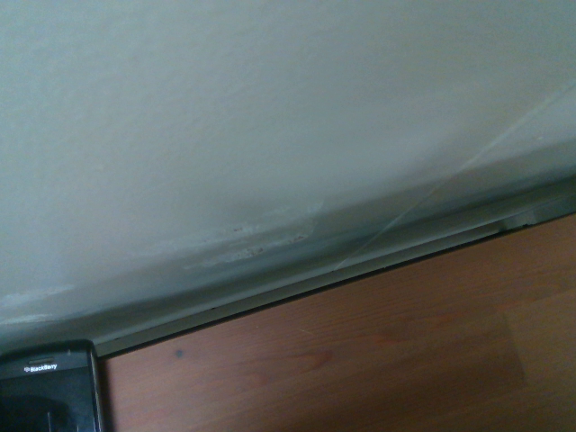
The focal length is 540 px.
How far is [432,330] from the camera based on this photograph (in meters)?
0.33

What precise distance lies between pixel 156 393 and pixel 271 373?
68mm

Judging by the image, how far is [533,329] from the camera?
32.8cm

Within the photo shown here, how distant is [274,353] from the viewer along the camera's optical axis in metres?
0.32

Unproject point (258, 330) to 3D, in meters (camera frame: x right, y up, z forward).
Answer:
(-0.018, -0.071, 0.325)

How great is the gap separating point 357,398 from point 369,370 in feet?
0.06

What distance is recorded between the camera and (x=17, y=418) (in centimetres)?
31.3

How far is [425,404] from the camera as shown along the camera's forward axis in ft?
1.05

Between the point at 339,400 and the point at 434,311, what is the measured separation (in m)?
0.08

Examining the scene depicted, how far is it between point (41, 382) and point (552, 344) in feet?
0.98

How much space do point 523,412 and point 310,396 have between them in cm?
12.4

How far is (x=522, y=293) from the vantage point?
331 mm

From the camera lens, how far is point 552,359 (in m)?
0.33

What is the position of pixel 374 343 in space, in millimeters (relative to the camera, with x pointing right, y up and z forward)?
(51, -79, 325)

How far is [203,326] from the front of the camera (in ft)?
1.09

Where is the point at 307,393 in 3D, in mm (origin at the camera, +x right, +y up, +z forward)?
(11, -107, 320)

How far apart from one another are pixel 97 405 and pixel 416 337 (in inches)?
7.44

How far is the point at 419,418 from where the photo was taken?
0.32m
